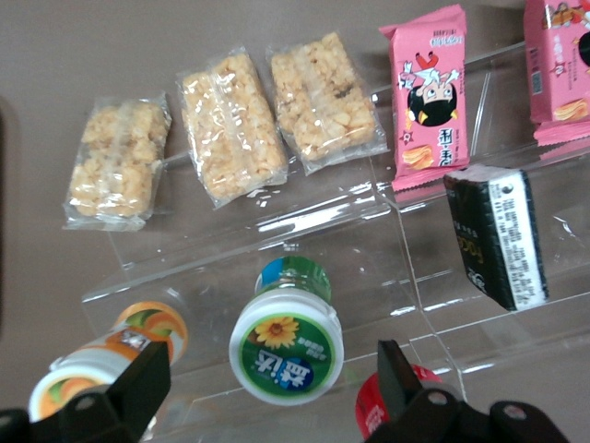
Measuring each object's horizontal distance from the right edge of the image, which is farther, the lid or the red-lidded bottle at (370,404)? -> The lid.
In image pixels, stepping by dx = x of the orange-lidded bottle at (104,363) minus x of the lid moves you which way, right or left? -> Left.
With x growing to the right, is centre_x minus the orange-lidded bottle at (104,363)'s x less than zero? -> No.
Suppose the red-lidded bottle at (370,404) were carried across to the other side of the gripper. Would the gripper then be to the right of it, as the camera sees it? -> Yes.
